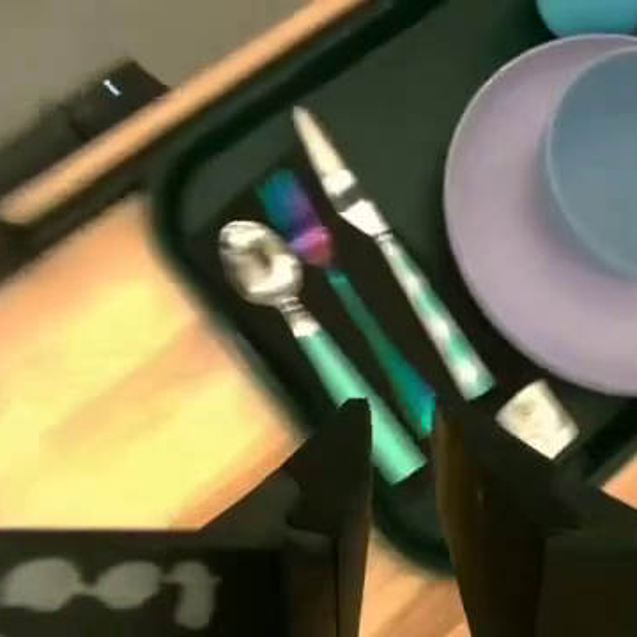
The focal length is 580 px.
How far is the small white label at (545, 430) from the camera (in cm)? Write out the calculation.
Real span ≈ 5.3 cm
Opposite edges: (515, 394), (563, 451)
Apparent span = √((563 − 515)² + (451 − 394)²) = 75 px
Depth = focal length × real span / apparent span = 580 × 5.3 / 75 = 41.0 cm
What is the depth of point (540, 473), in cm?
7.3
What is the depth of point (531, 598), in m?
0.06
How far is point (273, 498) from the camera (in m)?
0.07
